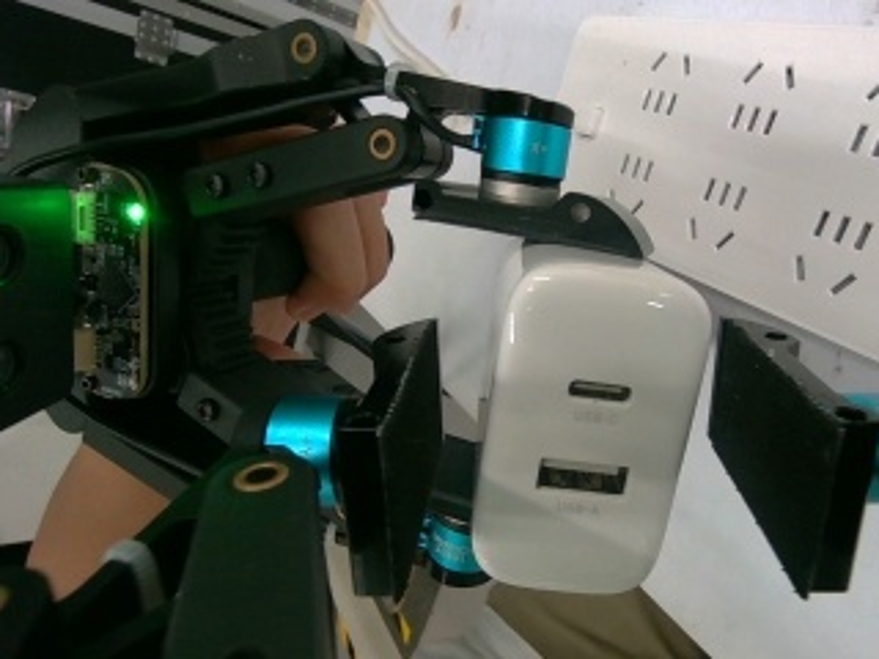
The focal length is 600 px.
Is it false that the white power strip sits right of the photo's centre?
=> no
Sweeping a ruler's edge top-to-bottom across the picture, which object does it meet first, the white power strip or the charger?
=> the white power strip
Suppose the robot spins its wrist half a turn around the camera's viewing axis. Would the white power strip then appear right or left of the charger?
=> left
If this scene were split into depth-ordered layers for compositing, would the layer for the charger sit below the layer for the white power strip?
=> no
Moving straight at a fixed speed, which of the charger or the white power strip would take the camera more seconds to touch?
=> the white power strip
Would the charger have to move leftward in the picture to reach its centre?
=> yes
